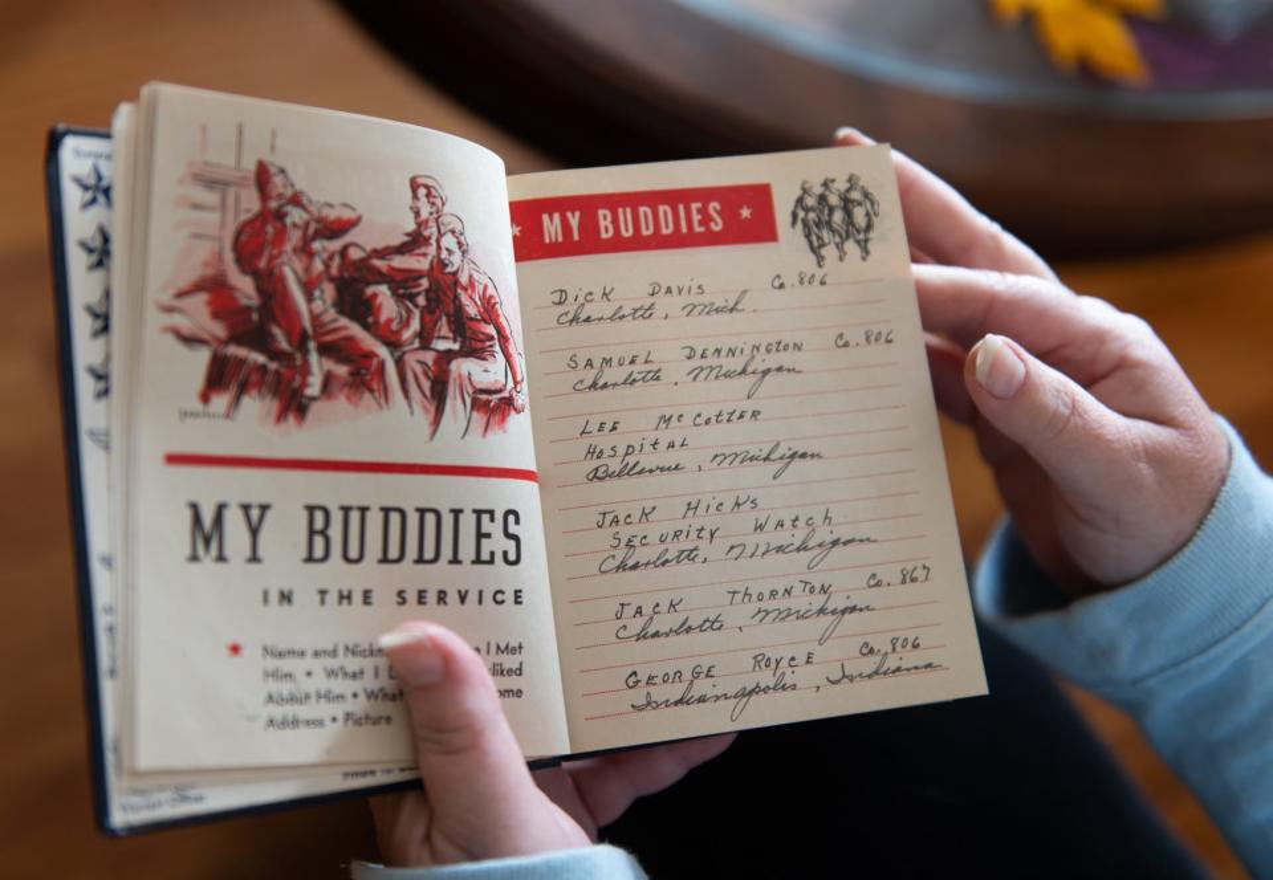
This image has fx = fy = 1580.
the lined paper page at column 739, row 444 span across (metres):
0.104
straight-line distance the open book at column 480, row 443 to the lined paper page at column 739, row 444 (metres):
0.072
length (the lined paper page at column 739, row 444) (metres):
0.147
